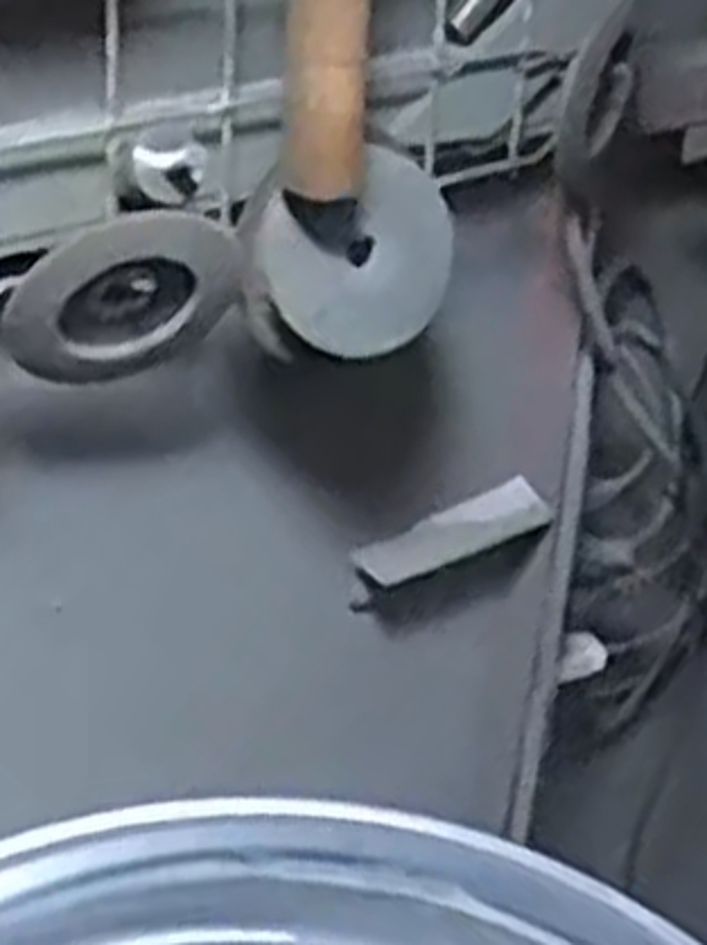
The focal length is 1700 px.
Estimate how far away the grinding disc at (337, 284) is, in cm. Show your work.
Edge pixels: (370, 143), (369, 360)
True size: about 9.2 cm
Size in the image = sqrt((370 - 369)^2 + (360 - 143)^2) = 217 px
Distance = focal length * true size / size in the image = 1700 * 9.2 / 217 = 72.1 cm
